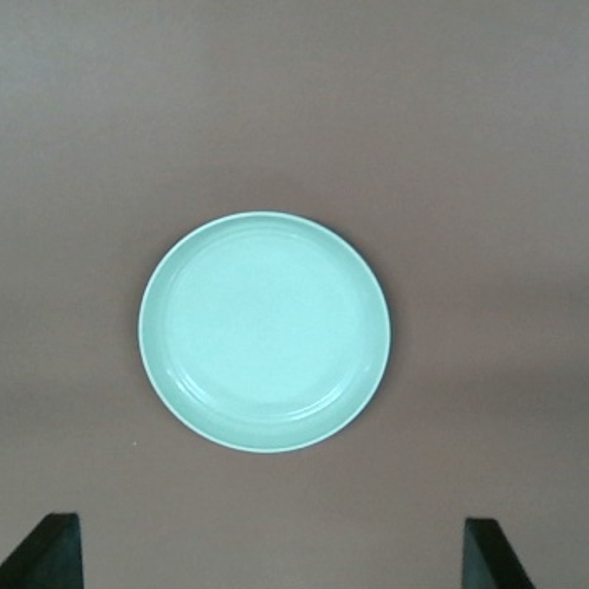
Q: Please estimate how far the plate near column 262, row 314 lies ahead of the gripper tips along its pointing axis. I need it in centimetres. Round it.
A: 37 cm
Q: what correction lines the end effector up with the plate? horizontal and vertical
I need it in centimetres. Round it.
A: 3 cm to the left, 0 cm up
